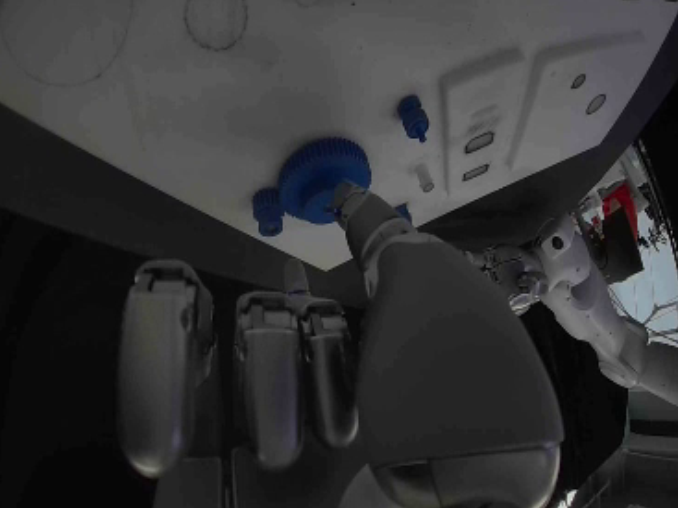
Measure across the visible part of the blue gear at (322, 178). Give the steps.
True span ~ 5.3 cm
Opposite edges: (289, 212), (355, 145)
Span in the image = sqrt((355 - 289)**2 + (212 - 145)**2) = 94 px
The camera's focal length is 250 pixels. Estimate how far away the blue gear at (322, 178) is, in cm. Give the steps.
Depth = focal length * true span / span in the image = 250 * 5.3 / 94 = 14.1 cm
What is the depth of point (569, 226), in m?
0.28
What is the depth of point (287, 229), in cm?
20.2
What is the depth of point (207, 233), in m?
0.17
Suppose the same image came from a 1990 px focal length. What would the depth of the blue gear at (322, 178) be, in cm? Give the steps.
Depth = focal length * true span / span in the image = 1990 * 5.3 / 94 = 112.2 cm
